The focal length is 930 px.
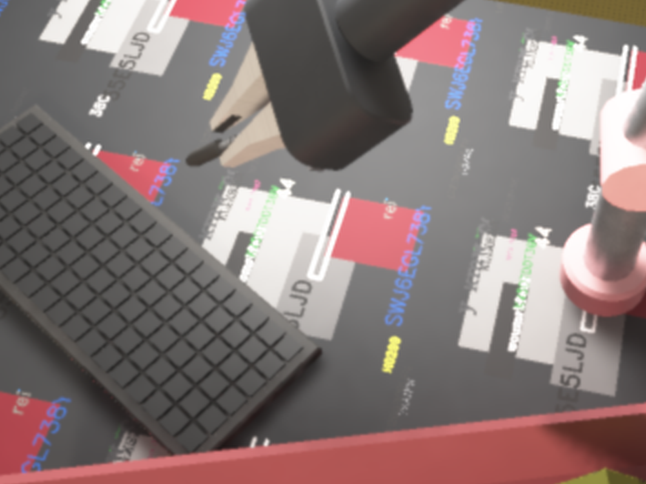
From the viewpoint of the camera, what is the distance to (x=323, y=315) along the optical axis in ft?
2.49

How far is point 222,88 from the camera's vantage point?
0.89 m

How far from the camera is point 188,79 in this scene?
89.9 centimetres

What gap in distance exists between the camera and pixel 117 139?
870mm

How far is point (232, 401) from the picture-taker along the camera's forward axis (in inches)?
27.99

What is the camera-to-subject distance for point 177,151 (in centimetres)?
85.7

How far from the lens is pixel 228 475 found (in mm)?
607

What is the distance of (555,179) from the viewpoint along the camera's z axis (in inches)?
31.54
